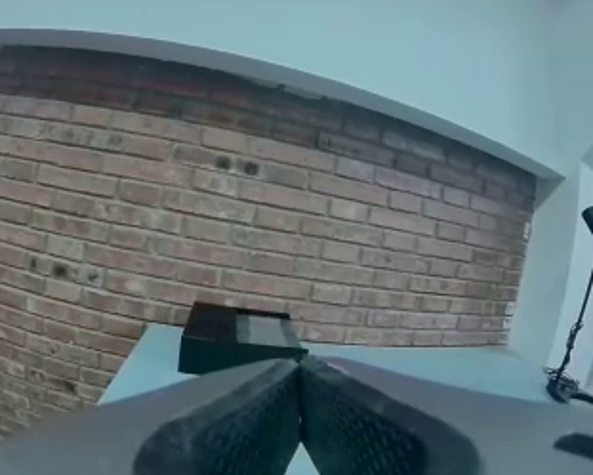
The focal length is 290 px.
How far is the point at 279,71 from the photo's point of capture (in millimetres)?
595

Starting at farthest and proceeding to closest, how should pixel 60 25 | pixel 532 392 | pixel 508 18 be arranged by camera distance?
pixel 508 18 > pixel 532 392 > pixel 60 25

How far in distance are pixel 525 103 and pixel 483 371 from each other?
830mm

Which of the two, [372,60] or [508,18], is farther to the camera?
[508,18]

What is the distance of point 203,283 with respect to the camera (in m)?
0.71

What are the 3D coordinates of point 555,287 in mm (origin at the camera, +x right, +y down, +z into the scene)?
(895, 186, 804)

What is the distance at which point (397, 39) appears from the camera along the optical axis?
24.18 inches

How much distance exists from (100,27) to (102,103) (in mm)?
196

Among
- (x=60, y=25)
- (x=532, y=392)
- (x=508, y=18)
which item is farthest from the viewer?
(x=508, y=18)

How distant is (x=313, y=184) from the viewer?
746mm

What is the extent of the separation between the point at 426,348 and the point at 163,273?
0.82m

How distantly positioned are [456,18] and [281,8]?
52.6cm

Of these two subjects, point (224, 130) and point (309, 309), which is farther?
point (309, 309)

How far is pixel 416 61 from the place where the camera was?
630mm

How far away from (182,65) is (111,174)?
1.091 feet

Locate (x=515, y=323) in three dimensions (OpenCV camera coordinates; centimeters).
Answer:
(82.5, 33.6, 92.8)

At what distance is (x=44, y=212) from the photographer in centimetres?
60.5

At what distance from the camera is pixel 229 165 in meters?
0.70

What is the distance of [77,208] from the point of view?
62.5 centimetres

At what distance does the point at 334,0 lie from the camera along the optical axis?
0.57 metres

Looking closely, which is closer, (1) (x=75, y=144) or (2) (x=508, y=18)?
(1) (x=75, y=144)

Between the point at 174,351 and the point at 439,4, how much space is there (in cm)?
113.5

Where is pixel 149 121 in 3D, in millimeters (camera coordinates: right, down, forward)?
(-369, -289, 642)
